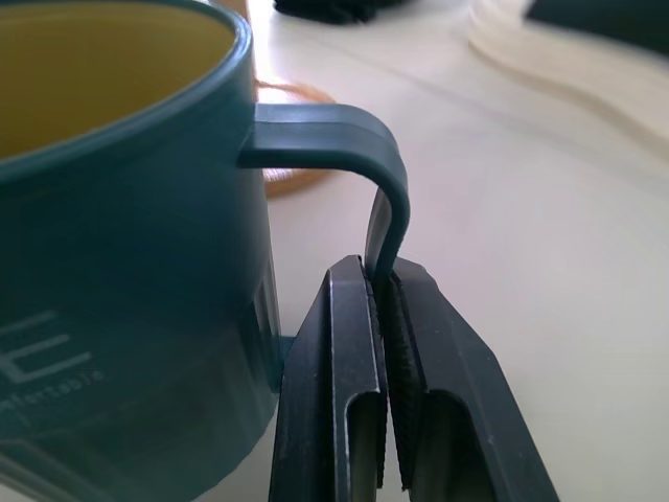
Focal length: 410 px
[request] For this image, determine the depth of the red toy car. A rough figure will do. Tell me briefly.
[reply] There isn't a red toy car in this view.
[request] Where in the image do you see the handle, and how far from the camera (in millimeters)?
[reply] [344, 157], 64 mm
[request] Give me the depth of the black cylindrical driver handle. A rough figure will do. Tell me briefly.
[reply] There isn't a black cylindrical driver handle in this view.
